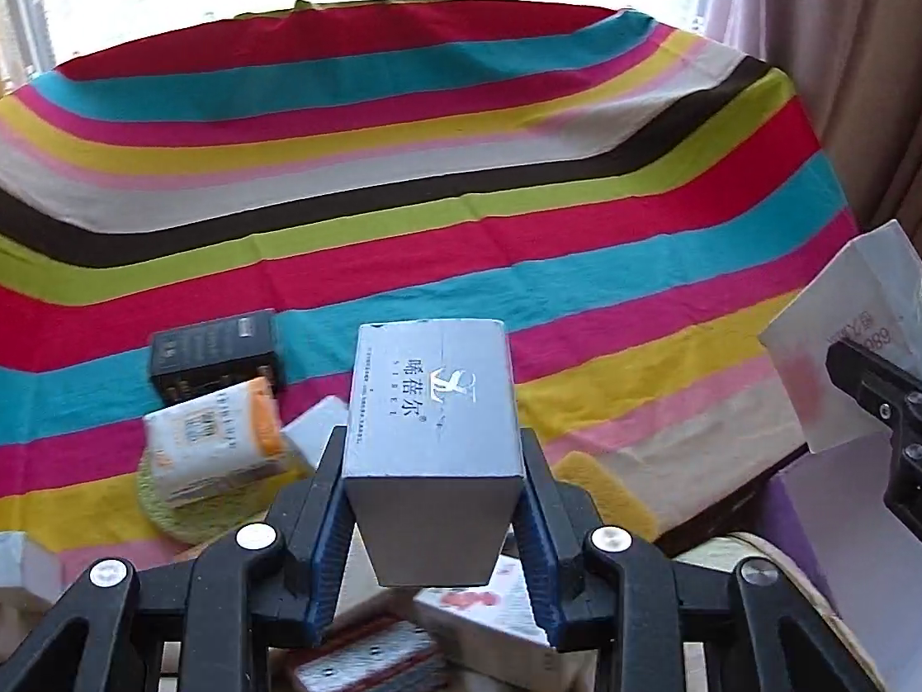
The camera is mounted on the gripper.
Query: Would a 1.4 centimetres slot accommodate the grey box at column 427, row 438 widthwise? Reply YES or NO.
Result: NO.
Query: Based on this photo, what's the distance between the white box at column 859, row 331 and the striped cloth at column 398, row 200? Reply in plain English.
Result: The distance separating the white box at column 859, row 331 and the striped cloth at column 398, row 200 is roughly 39.8 centimetres.
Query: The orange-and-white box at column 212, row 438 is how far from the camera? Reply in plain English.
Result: From the lens, the orange-and-white box at column 212, row 438 is about 23.5 centimetres away.
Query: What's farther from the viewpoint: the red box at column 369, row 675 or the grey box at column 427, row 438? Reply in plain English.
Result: Of the pair the red box at column 369, row 675 and the grey box at column 427, row 438, the one farther out is the red box.
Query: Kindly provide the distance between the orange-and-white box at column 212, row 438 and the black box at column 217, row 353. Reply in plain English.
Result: The distance from the orange-and-white box at column 212, row 438 to the black box at column 217, row 353 is 6.3 centimetres.
